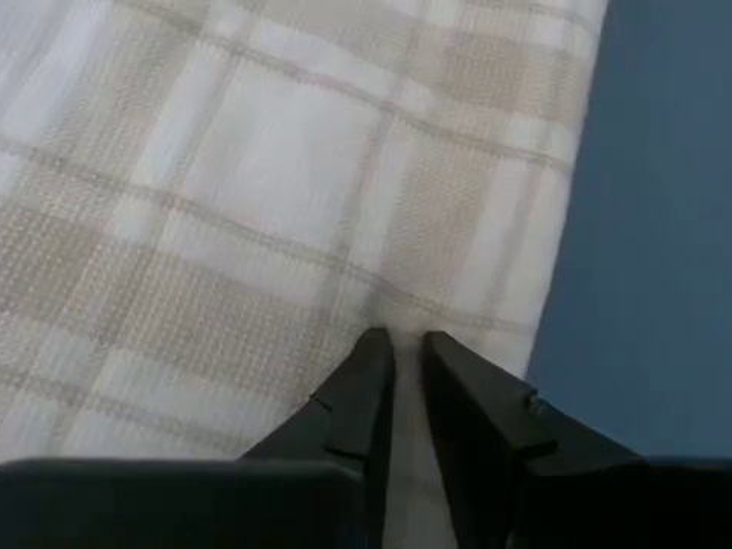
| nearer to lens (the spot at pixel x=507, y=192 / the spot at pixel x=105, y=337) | spot at pixel x=105, y=337 |
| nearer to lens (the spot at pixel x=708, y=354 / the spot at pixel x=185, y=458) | spot at pixel x=185, y=458 |
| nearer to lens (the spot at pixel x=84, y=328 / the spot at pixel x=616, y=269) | spot at pixel x=84, y=328 |
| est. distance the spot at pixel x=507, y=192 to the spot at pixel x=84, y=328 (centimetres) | 10.1 |
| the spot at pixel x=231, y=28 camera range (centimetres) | 11.9 |
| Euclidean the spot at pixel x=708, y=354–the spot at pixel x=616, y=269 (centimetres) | 3.3 |
